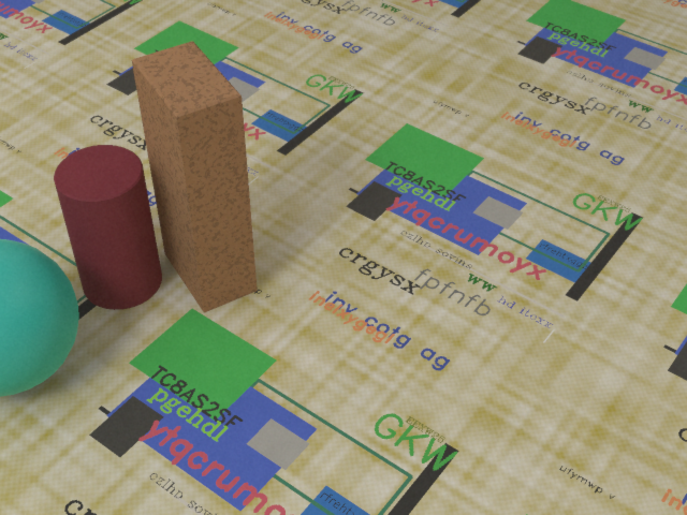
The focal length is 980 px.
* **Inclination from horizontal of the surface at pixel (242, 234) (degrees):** 90°
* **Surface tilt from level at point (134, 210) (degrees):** 90°
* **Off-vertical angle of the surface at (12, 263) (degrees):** 67°
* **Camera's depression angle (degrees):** 45°
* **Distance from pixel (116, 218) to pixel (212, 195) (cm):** 3.7 cm
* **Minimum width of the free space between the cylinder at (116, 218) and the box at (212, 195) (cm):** 0.5 cm
